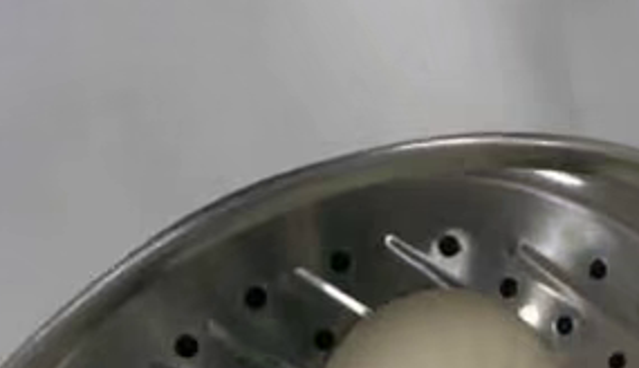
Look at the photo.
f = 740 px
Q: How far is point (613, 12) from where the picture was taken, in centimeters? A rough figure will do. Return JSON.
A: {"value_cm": 40}
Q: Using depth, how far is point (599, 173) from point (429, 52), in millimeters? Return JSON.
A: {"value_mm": 230}
